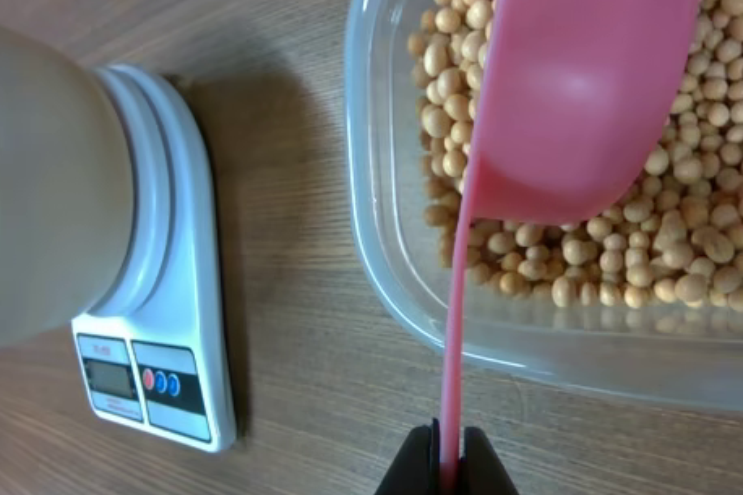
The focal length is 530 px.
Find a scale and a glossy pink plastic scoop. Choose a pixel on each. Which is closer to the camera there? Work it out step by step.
Scale: at (150, 333), depth: about 29.7 cm
Glossy pink plastic scoop: at (592, 26), depth: about 9.3 cm
Comparison: 9.3 < 29.7
Closer to the camera: glossy pink plastic scoop
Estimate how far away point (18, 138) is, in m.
0.20
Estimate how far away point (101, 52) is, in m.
0.35
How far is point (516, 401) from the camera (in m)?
0.20
